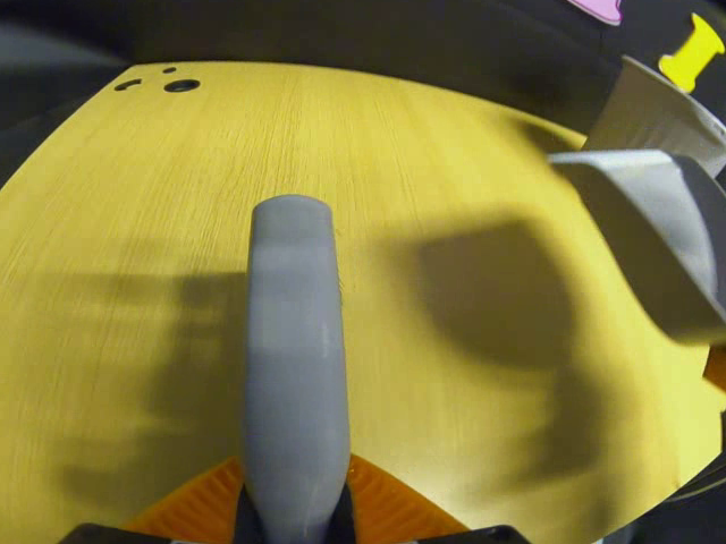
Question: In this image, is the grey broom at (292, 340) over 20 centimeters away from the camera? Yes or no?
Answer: no

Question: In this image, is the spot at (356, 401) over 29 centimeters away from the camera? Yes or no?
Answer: no

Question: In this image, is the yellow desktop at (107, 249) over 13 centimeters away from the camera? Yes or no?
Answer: yes

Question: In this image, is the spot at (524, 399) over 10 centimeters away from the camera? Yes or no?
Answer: yes

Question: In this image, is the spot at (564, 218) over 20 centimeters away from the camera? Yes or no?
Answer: yes

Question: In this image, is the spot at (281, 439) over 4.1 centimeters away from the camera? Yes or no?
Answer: yes

